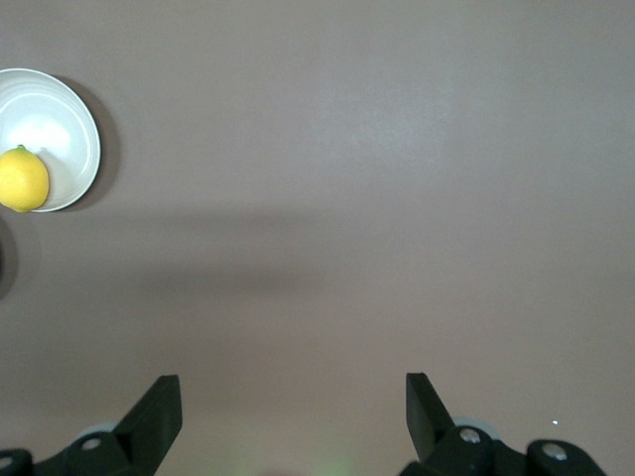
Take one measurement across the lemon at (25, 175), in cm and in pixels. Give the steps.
True size ≈ 9.0 cm
Endpoints: (25, 148), (25, 211)
Apparent size = 211 - 148 = 63 px
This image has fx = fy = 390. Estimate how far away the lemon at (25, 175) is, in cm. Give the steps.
Distance = focal length · true size / apparent size = 390 · 9.0 / 63 = 55.7 cm
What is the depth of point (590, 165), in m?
0.568
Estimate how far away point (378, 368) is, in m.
0.634
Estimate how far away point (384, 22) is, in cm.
53.1
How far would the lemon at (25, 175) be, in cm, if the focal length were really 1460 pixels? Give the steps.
Distance = focal length · true size / apparent size = 1460 · 9.0 / 63 = 208.6 cm
